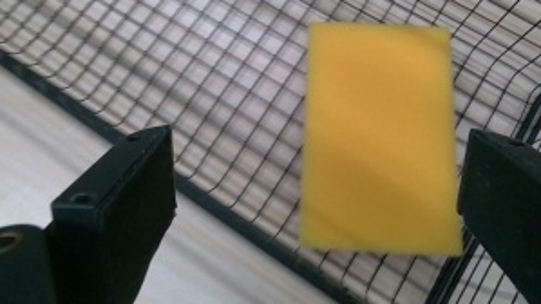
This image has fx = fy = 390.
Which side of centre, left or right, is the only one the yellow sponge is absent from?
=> Left
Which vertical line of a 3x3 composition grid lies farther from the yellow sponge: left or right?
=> Left
